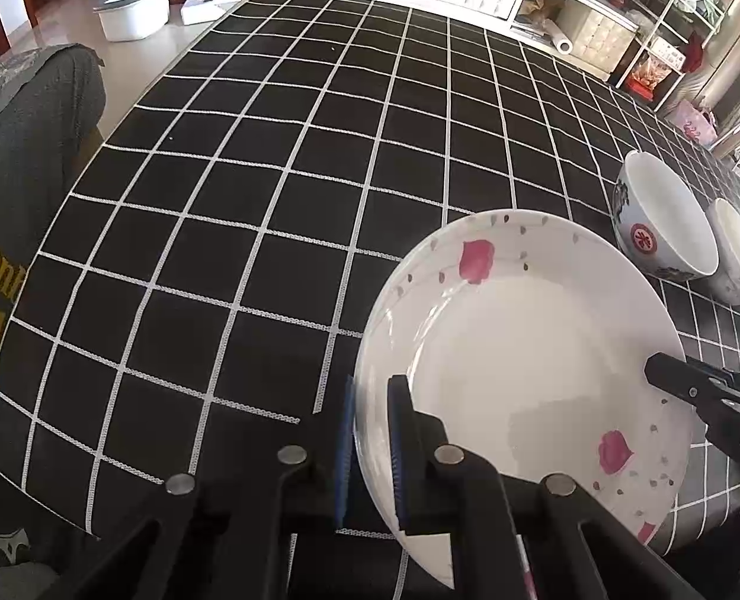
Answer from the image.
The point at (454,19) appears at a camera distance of thirty-six centimetres.
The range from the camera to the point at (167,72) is twenty-four centimetres.
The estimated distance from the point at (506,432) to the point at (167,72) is thirty-seven centimetres.
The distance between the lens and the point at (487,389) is sixteen centimetres.
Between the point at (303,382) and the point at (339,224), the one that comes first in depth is the point at (303,382).
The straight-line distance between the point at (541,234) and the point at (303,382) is fourteen centimetres.
